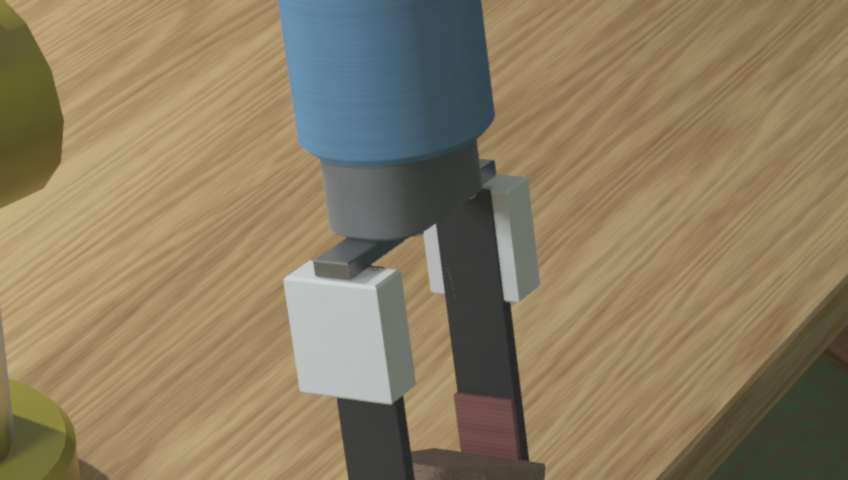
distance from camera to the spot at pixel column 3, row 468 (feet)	4.1
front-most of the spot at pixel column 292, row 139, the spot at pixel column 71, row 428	spot at pixel column 71, row 428
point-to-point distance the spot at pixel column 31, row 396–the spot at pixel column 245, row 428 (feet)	0.3
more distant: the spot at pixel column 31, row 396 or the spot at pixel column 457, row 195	spot at pixel column 31, row 396
